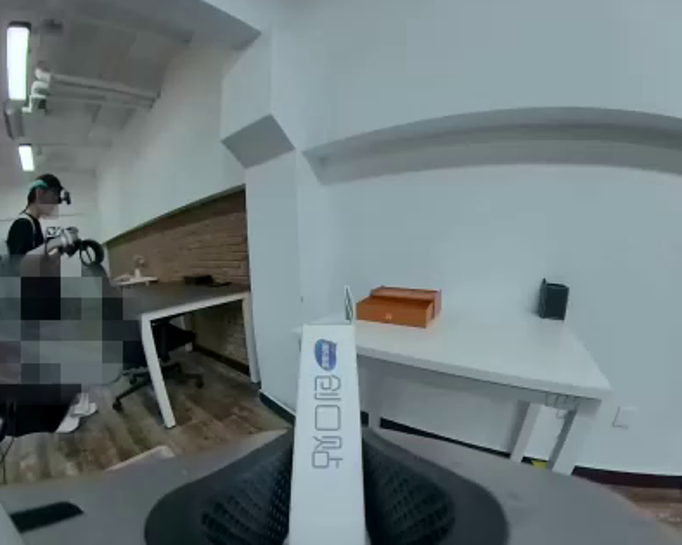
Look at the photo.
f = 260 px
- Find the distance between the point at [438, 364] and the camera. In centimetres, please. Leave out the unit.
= 72.8
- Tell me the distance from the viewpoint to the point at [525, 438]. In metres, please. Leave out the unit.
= 1.131
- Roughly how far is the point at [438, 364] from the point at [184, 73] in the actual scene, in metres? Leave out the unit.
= 3.760
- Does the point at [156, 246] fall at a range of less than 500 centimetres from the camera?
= yes
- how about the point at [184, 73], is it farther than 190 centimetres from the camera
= yes
